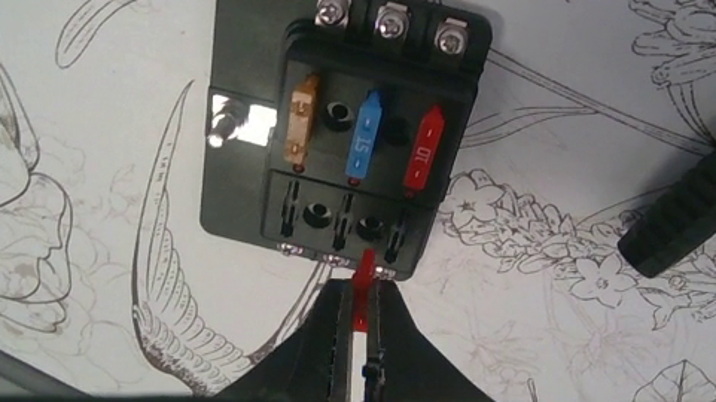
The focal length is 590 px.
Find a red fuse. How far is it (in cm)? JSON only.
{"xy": [432, 125], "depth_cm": 13.6}
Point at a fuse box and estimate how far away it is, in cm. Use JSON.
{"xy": [343, 81], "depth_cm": 14.0}
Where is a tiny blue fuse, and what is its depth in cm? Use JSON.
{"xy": [369, 113], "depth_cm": 13.4}
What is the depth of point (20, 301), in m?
0.23
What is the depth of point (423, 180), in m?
0.14
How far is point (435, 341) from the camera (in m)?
0.21
